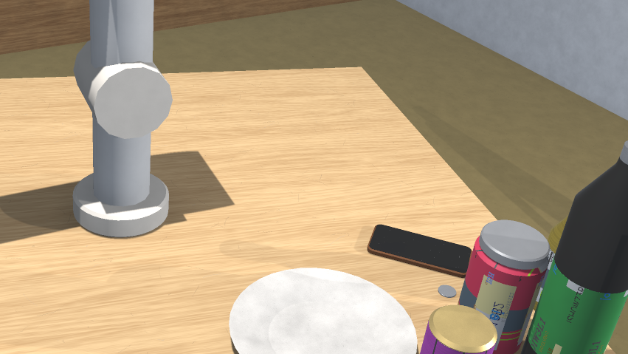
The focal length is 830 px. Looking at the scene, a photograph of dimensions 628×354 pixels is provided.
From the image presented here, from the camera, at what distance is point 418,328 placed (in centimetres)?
103.9

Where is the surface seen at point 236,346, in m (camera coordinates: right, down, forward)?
(-0.088, 0.192, 0.944)

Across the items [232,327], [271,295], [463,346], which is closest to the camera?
[463,346]

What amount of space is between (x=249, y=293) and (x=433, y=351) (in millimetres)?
258

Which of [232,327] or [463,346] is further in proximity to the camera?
[232,327]

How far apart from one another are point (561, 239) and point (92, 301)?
0.555 m

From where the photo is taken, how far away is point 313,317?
1025 millimetres

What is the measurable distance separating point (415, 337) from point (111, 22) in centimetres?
52.1

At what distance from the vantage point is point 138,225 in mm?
1114

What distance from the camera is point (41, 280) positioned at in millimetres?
1026

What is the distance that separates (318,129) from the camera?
4.760ft

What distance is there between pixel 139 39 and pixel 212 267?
1.012ft

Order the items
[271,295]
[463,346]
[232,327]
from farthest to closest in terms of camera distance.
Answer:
1. [271,295]
2. [232,327]
3. [463,346]

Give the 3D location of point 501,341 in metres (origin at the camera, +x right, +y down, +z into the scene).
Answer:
(0.223, 0.196, 0.989)

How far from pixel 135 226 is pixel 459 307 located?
0.454 metres

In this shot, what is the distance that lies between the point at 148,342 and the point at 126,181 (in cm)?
24.1

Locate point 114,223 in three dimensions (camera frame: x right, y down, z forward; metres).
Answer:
(-0.266, 0.062, 1.101)

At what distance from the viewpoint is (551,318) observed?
3.070 feet

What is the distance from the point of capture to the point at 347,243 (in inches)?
46.20

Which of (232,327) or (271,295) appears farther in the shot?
(271,295)

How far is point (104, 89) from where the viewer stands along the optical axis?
99.9cm

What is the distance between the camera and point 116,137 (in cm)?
106.4
